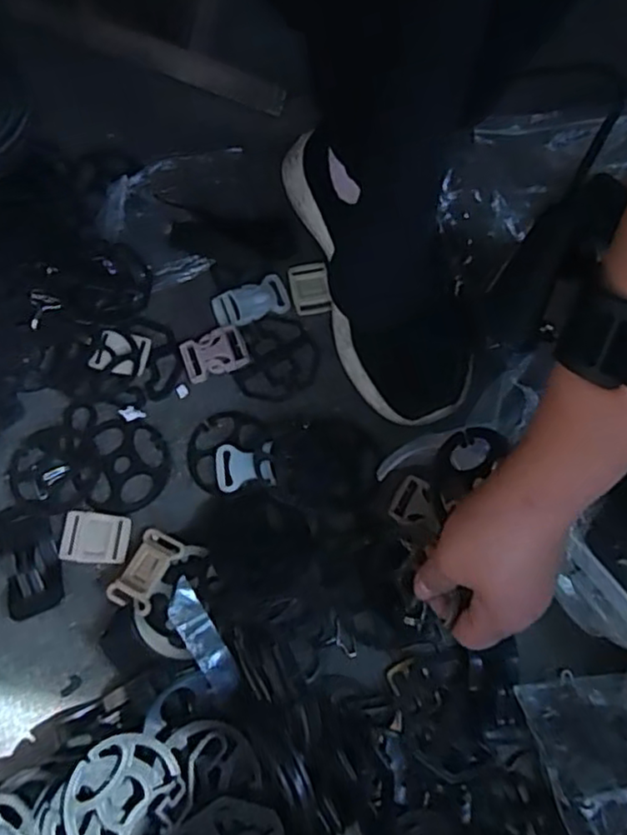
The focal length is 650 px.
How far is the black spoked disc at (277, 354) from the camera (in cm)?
48.7
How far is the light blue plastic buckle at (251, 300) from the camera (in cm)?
49.9
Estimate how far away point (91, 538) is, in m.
0.427
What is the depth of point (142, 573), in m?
0.409
